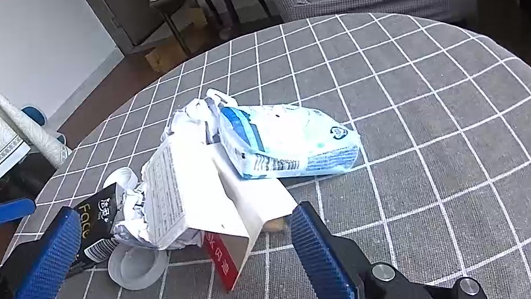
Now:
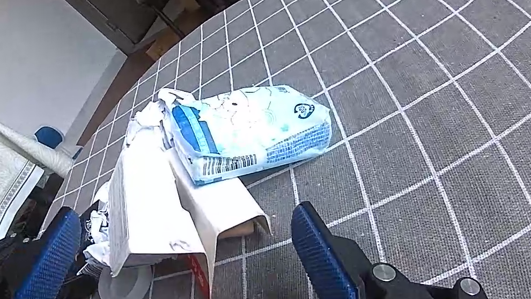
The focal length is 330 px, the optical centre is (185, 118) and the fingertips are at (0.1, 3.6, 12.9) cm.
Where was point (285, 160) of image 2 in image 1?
[320, 170]
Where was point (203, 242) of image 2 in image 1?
[247, 229]
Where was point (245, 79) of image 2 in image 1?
[275, 98]
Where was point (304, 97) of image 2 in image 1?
[336, 123]
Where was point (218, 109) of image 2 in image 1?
[265, 117]
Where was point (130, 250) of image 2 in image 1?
[188, 225]
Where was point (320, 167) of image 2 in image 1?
[343, 183]
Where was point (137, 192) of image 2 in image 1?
[183, 175]
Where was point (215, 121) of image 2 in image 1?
[264, 126]
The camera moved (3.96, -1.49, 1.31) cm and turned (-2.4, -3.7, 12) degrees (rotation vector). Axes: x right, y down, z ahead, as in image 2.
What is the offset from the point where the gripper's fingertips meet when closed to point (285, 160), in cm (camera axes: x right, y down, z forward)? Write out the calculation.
Match in image 1: (320, 170)
Lens distortion: too large to triangulate
Depth ≈ 14.9 cm
Right of the camera ≈ 4.7 cm
Down from the camera ≈ 2.0 cm
Offset = (right, down, depth) - fingertips = (4.7, 2.0, 14.9) - (0.1, 3.6, 12.9) = (4.6, -1.6, 2.0) cm
Between the fingers? no
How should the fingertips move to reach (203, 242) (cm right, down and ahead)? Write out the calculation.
Match in image 1: (247, 229)
Lens distortion: small
Without the rotation = (247, 229) rotated by (2.4, 3.7, -12) degrees = (289, 198)
Shift in x = 289 - 203 = 86 px
Pixels from centre = 289 - 185 = 104 px
Depth = (focal length * move right - pixels from centre * move ahead) / shift = (330 * 3.96 - 104 * 1.31) / 86 = (1306.8 - 136.24) / 86 = 1170.56 / 86 = 13.6 cm
Right of the camera ≈ 0.8 cm
Down from the camera ≈ 5.4 cm
Offset = (right, down, depth) - fingertips = (0.8, 5.4, 13.6) - (0.1, 3.6, 12.9) = (0.7, 1.8, 0.7) cm
Between the fingers? no
